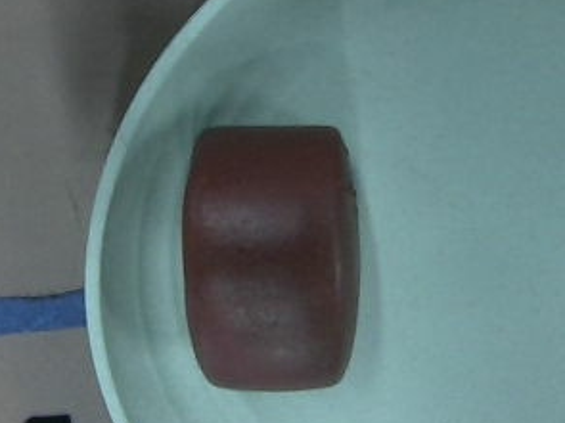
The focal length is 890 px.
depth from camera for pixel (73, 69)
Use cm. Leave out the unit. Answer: 21
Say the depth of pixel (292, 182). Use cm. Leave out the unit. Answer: 18
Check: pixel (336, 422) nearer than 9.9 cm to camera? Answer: no
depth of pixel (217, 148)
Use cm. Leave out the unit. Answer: 19
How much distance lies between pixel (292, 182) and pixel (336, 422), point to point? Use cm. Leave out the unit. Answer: 9
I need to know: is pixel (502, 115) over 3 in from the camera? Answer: yes
